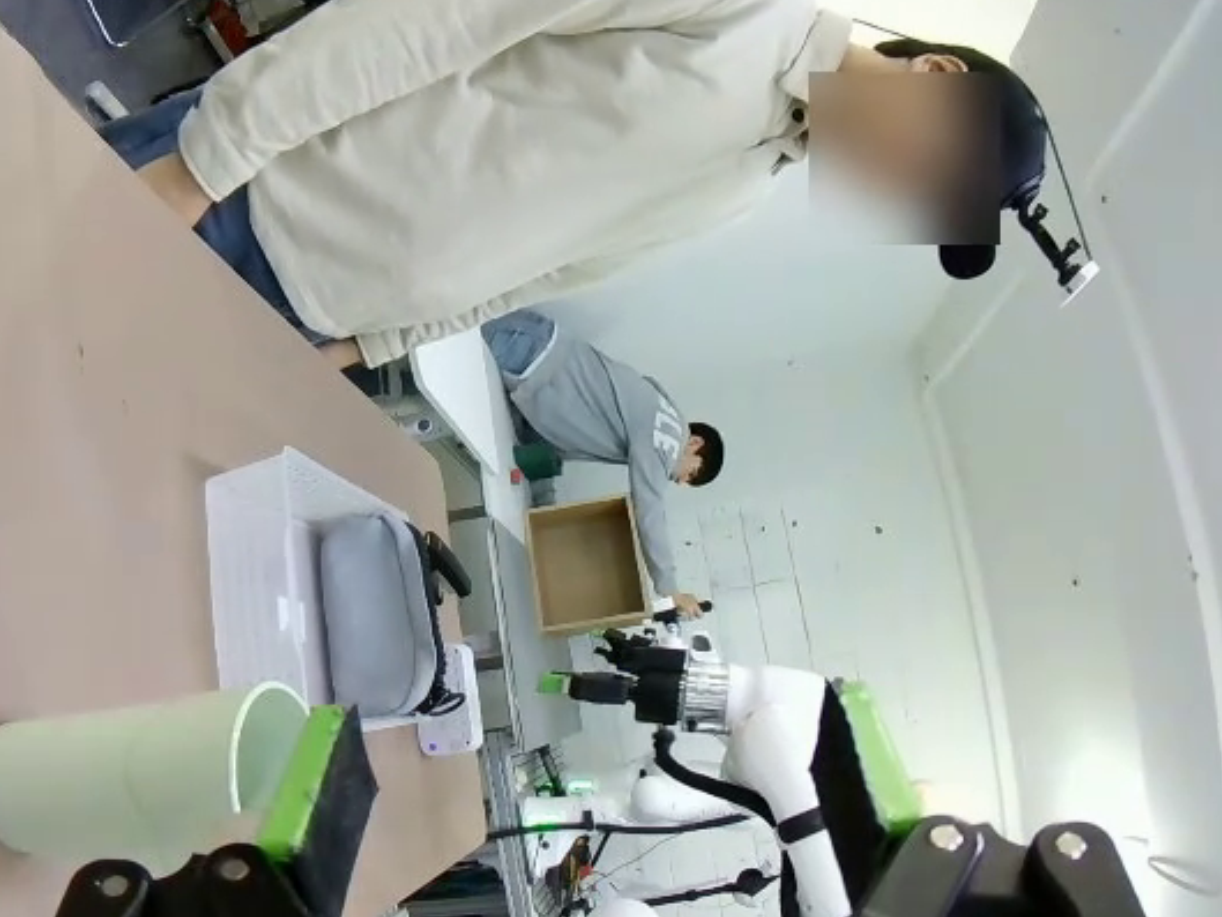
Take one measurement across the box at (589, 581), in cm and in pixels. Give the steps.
True size: about 35.8 cm
Edge pixels: (577, 504), (596, 627)
Apparent size = sqrt((596 - 577)^2 + (627 - 504)^2) = 124 px
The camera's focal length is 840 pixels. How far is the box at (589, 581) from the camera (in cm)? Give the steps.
Distance from the camera = focal length * true size / apparent size = 840 * 35.8 / 124 = 242.5 cm
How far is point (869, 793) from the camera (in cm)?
10.2
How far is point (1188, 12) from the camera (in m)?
1.32
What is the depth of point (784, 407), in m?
3.65
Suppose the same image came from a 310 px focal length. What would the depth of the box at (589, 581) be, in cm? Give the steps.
Distance from the camera = focal length * true size / apparent size = 310 * 35.8 / 124 = 89.5 cm
